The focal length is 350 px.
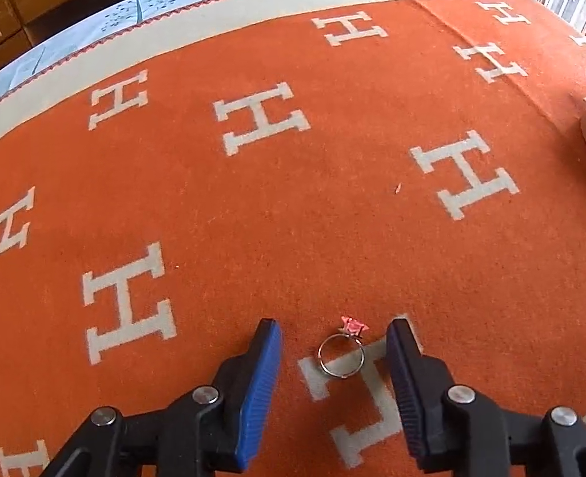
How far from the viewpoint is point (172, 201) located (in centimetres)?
16.3

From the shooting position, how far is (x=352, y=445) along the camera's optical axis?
109mm

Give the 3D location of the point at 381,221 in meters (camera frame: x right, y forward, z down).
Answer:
(0.038, 0.149, -0.007)

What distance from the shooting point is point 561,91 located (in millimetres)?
187

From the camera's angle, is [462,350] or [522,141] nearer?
[462,350]

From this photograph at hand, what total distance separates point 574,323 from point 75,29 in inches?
19.98

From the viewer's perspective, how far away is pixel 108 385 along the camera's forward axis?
12.4cm

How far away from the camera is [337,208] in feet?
0.50

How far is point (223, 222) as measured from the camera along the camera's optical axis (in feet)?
0.51

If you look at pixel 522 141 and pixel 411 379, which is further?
pixel 522 141

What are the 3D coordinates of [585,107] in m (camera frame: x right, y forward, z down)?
(0.213, 0.179, -0.098)

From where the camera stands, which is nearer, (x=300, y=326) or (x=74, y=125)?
(x=300, y=326)

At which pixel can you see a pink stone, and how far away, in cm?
[340, 357], 12.4 cm

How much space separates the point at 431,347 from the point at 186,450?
0.10 metres

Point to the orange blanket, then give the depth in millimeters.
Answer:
(287, 204), 156 millimeters

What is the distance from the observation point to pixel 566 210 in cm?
14.3

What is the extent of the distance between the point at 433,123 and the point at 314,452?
169 millimetres

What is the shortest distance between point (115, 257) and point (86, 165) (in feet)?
0.24

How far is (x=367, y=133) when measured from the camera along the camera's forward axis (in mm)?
173
